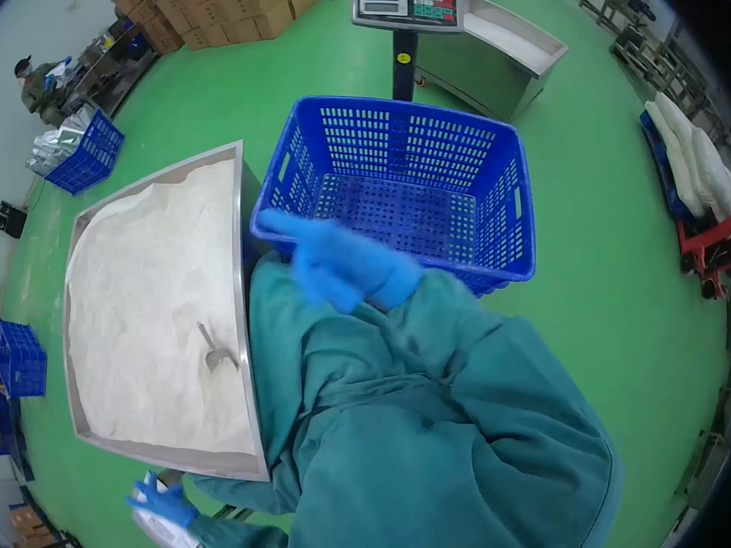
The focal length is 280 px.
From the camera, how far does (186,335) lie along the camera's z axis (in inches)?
28.17

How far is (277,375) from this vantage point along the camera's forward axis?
19.40 inches

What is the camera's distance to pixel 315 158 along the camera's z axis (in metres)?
0.84

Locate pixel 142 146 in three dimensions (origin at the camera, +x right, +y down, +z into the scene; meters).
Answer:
(-1.668, -1.011, 1.477)

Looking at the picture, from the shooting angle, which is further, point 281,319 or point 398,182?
point 398,182

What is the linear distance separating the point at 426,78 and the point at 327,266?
159.8 cm

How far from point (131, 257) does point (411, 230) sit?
939 millimetres

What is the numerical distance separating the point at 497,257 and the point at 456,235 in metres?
0.24

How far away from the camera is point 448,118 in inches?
25.26

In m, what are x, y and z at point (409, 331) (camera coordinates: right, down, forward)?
(0.052, 0.068, 0.326)

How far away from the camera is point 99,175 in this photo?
1334 millimetres

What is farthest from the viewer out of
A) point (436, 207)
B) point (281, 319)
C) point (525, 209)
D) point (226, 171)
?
point (436, 207)

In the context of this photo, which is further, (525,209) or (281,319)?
(525,209)

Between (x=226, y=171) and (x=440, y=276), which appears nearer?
(x=440, y=276)

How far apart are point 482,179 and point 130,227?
115.3cm

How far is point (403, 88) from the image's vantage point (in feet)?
2.12

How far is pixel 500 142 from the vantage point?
65.4 cm

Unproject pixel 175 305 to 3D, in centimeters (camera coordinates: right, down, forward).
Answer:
(-57.5, 9.6, 71.0)

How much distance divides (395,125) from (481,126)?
0.24 m

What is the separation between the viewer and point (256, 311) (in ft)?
1.70

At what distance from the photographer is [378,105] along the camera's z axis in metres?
0.64

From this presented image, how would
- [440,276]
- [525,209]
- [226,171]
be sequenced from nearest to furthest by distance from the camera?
[440,276]
[525,209]
[226,171]

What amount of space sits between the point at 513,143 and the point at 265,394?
83.9 centimetres
